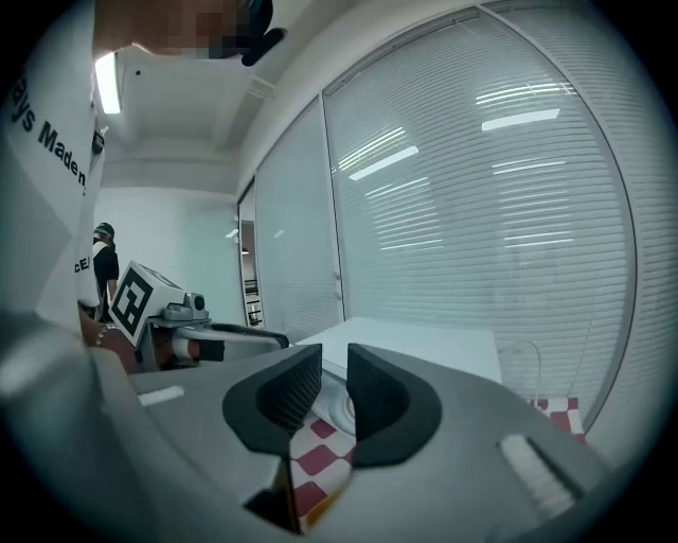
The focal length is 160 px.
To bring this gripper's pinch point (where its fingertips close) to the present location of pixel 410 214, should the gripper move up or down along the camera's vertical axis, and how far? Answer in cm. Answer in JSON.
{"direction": "up", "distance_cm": 24.2}

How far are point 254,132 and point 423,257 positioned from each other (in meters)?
2.737

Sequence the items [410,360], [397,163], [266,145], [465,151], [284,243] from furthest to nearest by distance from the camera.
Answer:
[266,145], [284,243], [397,163], [465,151], [410,360]

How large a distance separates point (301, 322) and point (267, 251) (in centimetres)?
77.1

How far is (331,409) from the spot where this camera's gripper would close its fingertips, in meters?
0.461

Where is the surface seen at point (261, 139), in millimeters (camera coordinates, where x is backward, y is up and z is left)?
(-1527, 1563, 928)

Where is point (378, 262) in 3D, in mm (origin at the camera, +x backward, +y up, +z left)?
(-627, 22, -165)

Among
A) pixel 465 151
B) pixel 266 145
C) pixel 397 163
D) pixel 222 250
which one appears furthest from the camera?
pixel 222 250

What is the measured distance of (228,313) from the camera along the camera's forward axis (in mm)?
2208

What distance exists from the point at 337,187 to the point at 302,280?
23.89 inches

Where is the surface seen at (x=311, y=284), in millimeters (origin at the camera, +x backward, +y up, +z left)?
(-954, -102, 154)

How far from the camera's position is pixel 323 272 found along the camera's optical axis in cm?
87.0

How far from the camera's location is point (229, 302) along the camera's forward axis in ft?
7.354

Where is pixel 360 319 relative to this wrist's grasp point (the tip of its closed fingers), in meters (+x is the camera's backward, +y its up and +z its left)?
(-0.572, -0.175, -0.109)

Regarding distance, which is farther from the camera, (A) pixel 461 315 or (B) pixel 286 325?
(B) pixel 286 325

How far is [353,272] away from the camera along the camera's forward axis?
0.718m

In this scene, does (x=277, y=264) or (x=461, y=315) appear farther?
(x=277, y=264)

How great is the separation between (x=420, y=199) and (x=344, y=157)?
45.8 cm

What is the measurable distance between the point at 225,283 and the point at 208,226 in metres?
0.947

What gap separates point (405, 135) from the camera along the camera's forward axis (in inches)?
19.53

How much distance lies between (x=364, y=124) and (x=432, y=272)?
0.738 m

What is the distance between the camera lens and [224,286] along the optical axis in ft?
7.237

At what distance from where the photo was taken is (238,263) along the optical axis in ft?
7.891

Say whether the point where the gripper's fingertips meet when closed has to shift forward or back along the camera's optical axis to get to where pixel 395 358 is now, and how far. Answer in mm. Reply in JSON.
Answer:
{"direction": "back", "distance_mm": 26}

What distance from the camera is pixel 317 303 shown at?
3.060ft

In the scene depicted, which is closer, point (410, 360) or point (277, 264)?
point (410, 360)

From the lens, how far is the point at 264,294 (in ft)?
5.217
